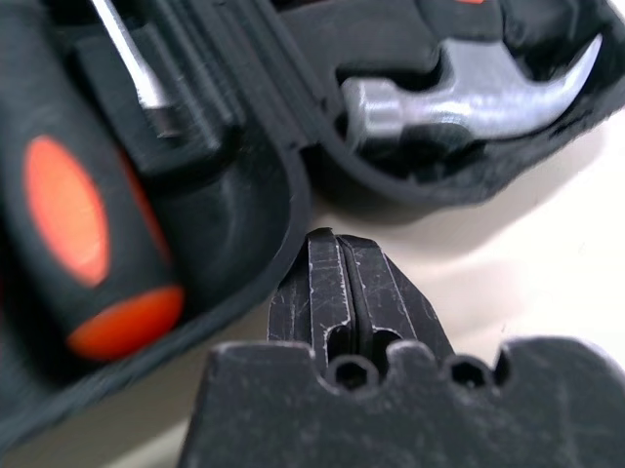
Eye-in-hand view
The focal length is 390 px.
Depth-wise, of the spot at [31, 392] and the hammer located at [460, 97], the nearer is the spot at [31, 392].
The straight-line distance between the spot at [232, 18] and the spot at [510, 254] is 10.9 centimetres.
The spot at [224, 193] is at a depth of 10.4 centimetres.
In this image, the depth of the spot at [431, 28] is roughly 12.5 centimetres.
The distance between the lens and the spot at [510, 254] is 12.1 centimetres.
